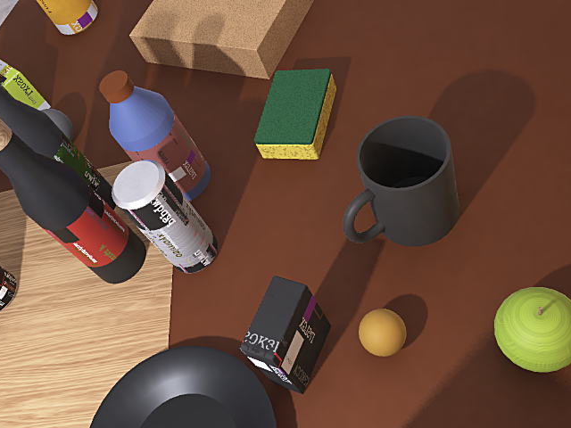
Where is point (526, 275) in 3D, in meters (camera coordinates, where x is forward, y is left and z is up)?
(0.561, -0.207, -0.053)

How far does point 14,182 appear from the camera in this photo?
55.1cm

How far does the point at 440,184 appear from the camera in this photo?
1.766ft

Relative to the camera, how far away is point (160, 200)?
22.10 inches

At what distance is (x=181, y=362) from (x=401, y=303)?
0.685 ft

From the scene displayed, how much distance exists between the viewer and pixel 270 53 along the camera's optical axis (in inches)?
30.28

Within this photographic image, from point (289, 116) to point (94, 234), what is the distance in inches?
9.46

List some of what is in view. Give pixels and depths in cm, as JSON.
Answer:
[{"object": "box", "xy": [286, 334], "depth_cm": 50.4}, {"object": "bottle", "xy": [62, 202], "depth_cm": 56.9}, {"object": "ball", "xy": [382, 333], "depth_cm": 53.1}, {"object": "can", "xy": [164, 216], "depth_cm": 57.6}]

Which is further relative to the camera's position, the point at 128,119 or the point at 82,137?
the point at 82,137

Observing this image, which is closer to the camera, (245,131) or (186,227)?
(186,227)

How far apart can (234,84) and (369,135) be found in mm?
279

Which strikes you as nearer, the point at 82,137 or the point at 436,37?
the point at 436,37

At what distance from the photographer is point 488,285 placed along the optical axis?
56.6cm

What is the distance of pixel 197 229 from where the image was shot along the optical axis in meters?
0.62

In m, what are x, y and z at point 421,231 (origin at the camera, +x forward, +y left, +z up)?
(0.583, -0.122, -0.016)

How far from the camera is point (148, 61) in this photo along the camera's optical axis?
86.3 cm

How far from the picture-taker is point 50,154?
64.1 centimetres

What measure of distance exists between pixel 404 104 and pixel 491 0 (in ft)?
0.56
